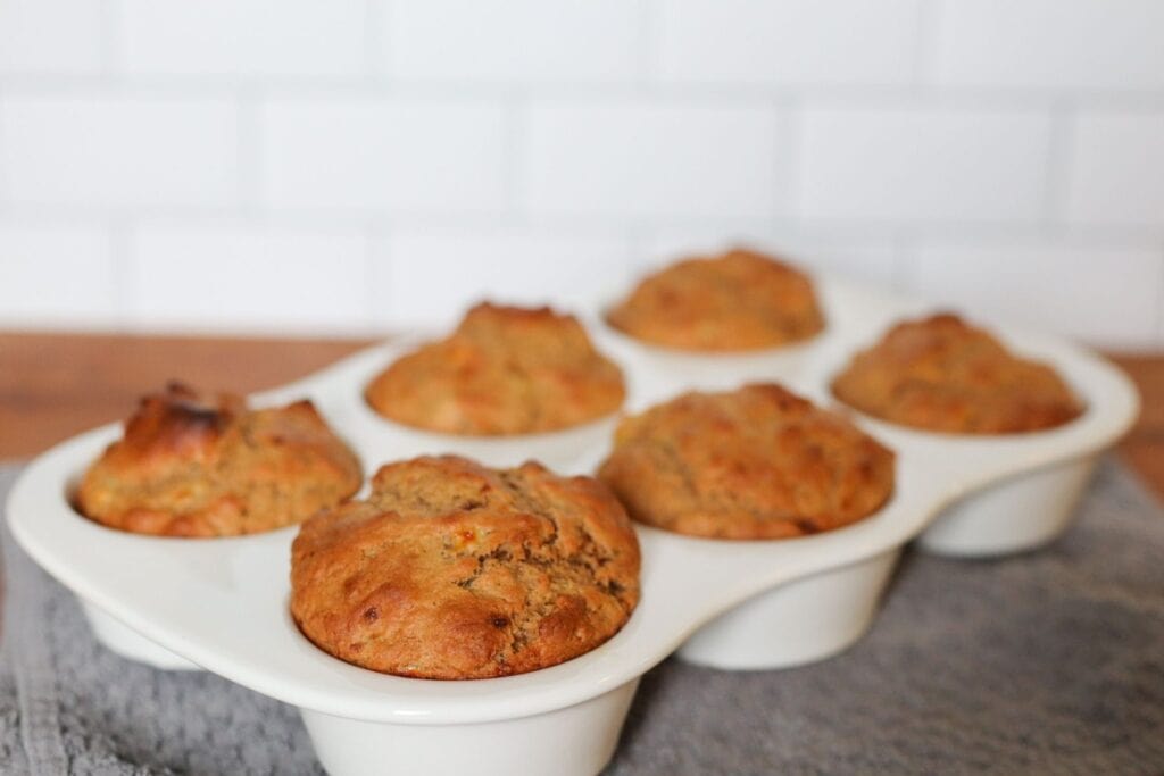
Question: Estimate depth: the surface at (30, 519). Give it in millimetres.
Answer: 490 millimetres.

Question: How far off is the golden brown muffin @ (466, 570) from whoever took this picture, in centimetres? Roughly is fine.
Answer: 45 centimetres.

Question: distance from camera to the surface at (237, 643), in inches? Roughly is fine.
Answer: 18 inches.

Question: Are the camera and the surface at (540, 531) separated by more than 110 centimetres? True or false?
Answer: False.

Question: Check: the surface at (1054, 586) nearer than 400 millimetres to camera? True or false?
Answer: False.

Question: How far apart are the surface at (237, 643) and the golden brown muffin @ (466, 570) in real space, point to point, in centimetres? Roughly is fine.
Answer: 5 centimetres.

